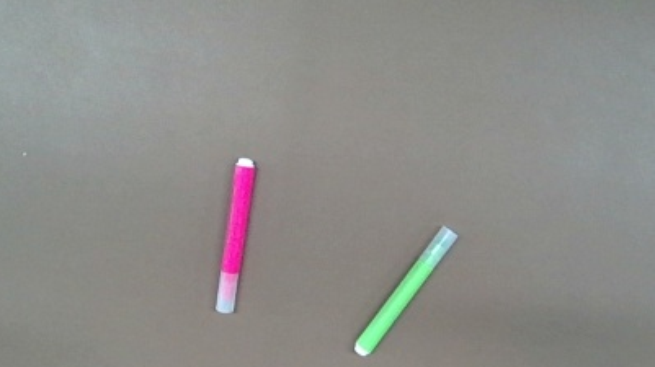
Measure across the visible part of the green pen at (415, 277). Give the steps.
Actual size: about 13.4 cm
Edges: (359, 352), (451, 230)
Size in pixels = sqrt((451 - 359)^2 + (352 - 230)^2) = 153 px
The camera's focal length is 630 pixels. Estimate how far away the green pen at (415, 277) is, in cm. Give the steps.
Depth = focal length * actual size / size in pixels = 630 * 13.4 / 153 = 55.2 cm
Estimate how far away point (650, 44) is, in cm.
50.5
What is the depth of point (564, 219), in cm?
53.7
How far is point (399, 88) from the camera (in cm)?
51.7
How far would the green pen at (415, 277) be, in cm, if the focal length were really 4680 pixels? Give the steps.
Depth = focal length * actual size / size in pixels = 4680 * 13.4 / 153 = 409.9 cm
